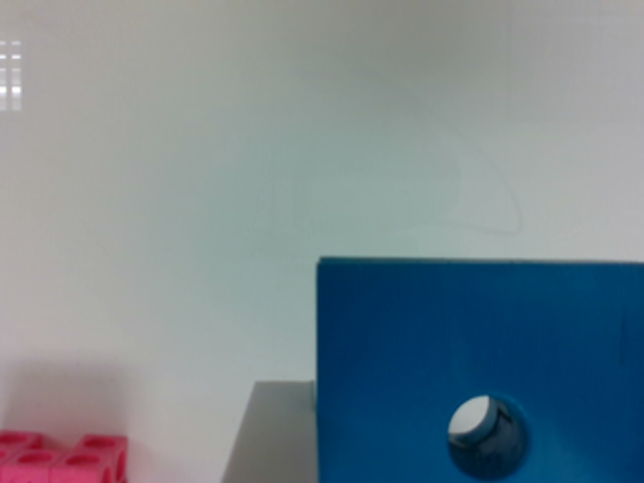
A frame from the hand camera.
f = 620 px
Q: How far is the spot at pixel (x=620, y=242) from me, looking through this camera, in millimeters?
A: It's roughly 280 millimeters from the lens.
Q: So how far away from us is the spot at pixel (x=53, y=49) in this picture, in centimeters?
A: About 27.4 centimeters from the camera.
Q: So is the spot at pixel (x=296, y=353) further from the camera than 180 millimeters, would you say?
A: yes
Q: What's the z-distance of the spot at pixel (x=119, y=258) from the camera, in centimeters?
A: The spot at pixel (x=119, y=258) sits about 27.9 centimeters away.
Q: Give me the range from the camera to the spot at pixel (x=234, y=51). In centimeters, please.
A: I'd estimate 27.5 centimeters.
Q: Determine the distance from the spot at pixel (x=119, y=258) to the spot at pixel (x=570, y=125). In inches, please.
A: Close to 8.3 inches.
